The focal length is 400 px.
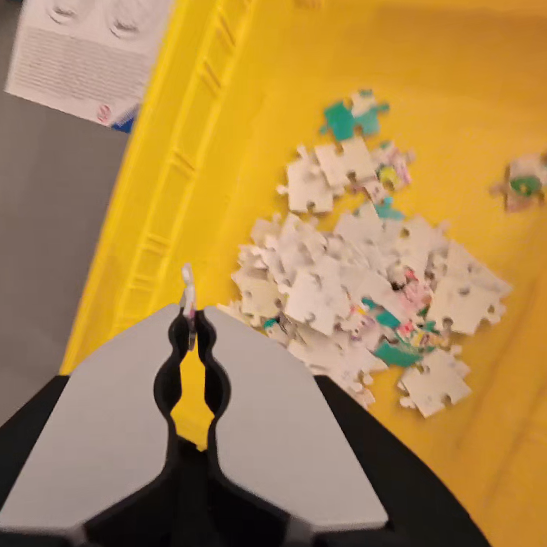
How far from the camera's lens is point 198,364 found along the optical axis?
0.895 feet

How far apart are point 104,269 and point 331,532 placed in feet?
0.547

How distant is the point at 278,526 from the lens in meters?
0.061

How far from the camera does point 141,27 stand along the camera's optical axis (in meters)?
0.318

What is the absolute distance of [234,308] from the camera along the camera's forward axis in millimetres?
271

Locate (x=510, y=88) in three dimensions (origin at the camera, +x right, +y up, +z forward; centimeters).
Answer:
(12.0, 9.3, 26.3)

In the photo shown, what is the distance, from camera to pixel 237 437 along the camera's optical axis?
0.248 feet

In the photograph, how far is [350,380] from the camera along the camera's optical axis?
239 mm

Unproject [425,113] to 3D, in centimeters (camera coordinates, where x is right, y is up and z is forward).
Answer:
(8.1, 8.7, 27.0)

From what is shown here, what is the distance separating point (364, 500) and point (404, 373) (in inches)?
7.54

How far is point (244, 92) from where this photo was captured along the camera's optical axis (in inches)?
10.47

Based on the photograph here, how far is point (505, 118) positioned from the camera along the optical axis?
0.261 metres

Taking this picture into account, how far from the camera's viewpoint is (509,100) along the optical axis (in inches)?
10.33

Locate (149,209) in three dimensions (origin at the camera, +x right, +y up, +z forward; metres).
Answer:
(-0.068, 0.032, 0.213)
